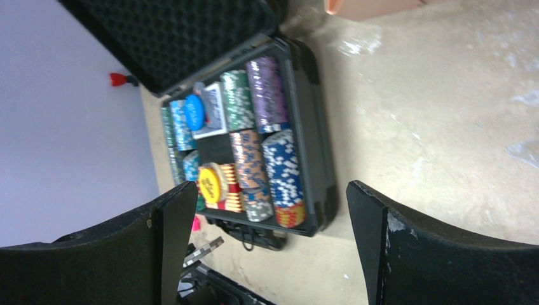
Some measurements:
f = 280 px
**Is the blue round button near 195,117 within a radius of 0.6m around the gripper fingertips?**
Yep

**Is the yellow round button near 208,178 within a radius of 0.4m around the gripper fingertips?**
Yep

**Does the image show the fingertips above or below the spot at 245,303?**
Above

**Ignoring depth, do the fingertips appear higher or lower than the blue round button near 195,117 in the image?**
Lower

